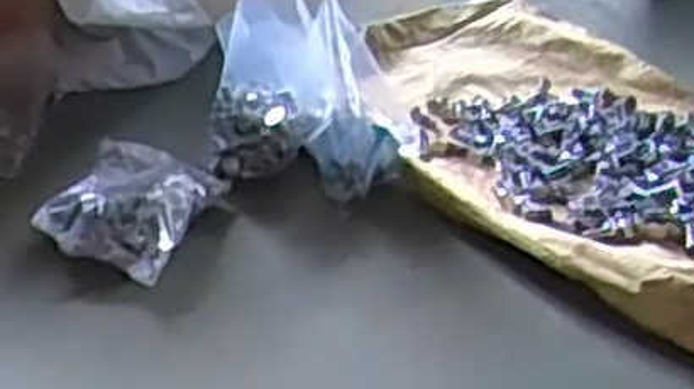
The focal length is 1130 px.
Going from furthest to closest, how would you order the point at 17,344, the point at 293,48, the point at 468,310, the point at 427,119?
the point at 427,119 > the point at 293,48 > the point at 468,310 > the point at 17,344

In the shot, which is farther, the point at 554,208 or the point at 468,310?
the point at 554,208

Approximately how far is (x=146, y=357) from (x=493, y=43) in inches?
32.74

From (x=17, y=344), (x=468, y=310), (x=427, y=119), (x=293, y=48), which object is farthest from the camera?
(x=427, y=119)

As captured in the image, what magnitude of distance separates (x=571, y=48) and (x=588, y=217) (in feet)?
1.314

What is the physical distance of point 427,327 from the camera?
1.125 m

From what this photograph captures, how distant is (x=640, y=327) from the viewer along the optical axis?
1.175m

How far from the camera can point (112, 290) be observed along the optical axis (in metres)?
1.107

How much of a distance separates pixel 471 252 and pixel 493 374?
0.181 m

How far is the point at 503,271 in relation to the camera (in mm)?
1217

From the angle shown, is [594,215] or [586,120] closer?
[594,215]

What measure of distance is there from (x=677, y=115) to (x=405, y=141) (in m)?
0.403

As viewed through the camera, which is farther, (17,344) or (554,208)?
(554,208)

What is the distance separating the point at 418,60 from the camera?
1.633 m

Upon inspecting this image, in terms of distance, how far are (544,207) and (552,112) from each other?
224mm

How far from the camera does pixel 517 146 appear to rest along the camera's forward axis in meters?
1.438

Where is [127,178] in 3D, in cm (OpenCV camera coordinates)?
(-22.9, -1.7, 117.0)

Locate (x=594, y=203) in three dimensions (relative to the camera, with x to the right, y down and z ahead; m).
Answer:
(0.283, 0.011, 1.341)

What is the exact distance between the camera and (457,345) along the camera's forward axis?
1112 mm

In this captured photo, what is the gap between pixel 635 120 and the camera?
4.988ft

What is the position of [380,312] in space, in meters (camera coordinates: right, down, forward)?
(0.032, 0.117, 1.134)

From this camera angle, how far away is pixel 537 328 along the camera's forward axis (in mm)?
1155

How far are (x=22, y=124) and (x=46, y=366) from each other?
16.14 inches
